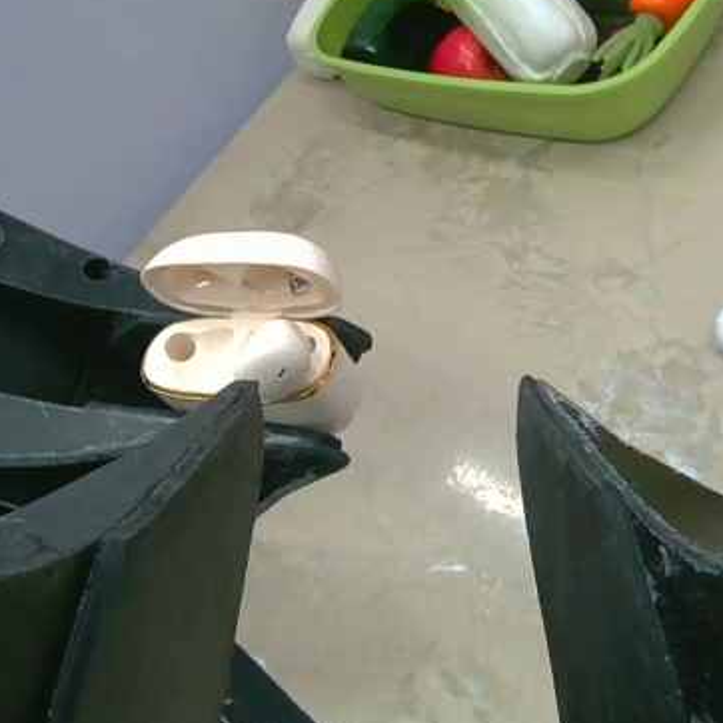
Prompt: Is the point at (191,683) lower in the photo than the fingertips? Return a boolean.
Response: True

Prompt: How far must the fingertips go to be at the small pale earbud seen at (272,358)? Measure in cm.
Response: 3.7

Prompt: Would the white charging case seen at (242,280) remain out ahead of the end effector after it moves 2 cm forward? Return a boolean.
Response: True

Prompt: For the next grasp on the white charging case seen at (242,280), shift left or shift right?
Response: left

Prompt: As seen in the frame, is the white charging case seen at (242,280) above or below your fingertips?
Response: Above

